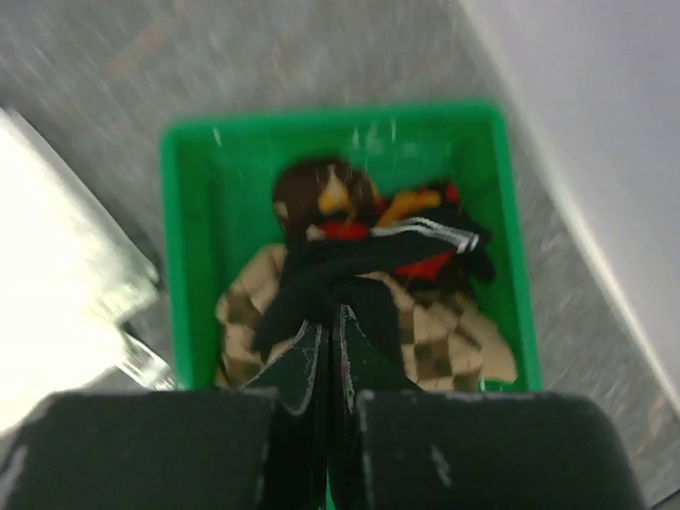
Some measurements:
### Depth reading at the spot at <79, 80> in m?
The spot at <79, 80> is at a depth of 0.345 m.

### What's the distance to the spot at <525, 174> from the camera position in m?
Looking through the camera, the spot at <525, 174> is about 0.369 m away.

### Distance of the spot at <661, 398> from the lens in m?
The estimated depth of the spot at <661, 398> from the camera is 0.361 m.

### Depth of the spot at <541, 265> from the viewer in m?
Looking through the camera, the spot at <541, 265> is about 0.362 m away.

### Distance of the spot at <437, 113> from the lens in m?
The estimated depth of the spot at <437, 113> from the camera is 0.303 m.

